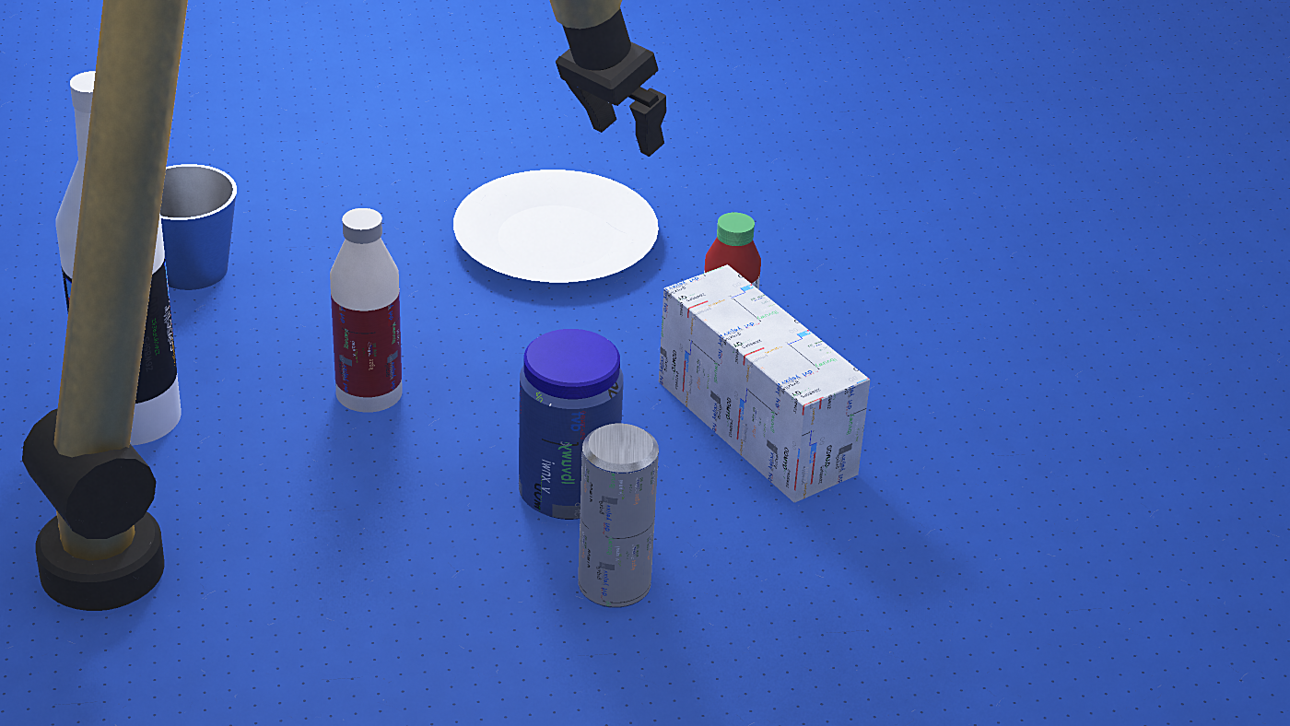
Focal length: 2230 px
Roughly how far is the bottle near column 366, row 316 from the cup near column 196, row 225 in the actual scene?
0.22 meters
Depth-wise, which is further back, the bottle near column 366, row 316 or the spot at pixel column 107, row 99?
The bottle near column 366, row 316
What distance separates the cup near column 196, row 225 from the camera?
1.85 meters
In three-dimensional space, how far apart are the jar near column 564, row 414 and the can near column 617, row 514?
0.10 meters
